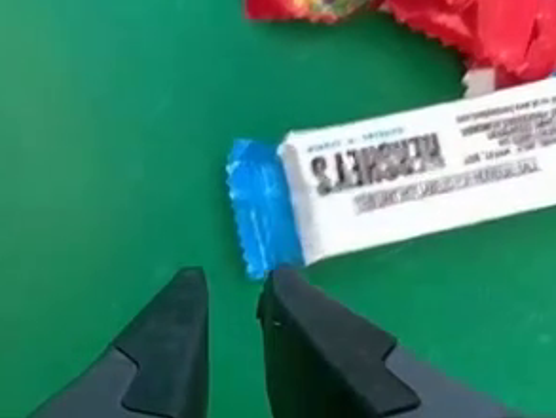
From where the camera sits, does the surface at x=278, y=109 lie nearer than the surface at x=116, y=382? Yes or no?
no

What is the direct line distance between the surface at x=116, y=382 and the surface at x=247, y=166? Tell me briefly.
Looks like 8.7 cm.

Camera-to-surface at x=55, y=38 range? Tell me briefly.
14.3 cm.

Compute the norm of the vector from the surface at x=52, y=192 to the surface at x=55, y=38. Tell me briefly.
About 3.8 cm.

